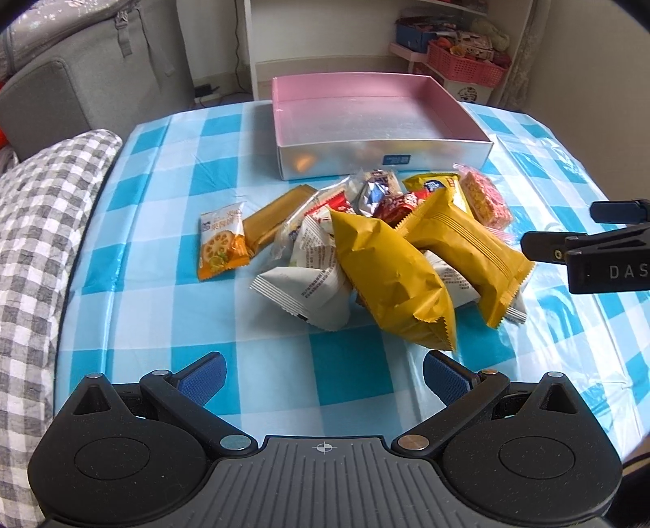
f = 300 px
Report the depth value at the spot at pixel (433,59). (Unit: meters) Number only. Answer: 0.908
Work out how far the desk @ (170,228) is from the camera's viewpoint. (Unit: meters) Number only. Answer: 0.276
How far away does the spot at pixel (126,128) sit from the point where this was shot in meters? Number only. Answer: 0.425
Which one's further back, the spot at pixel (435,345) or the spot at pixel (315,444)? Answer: spot at pixel (435,345)
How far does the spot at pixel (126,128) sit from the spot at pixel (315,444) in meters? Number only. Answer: 0.613
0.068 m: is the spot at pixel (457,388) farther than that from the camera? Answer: Yes
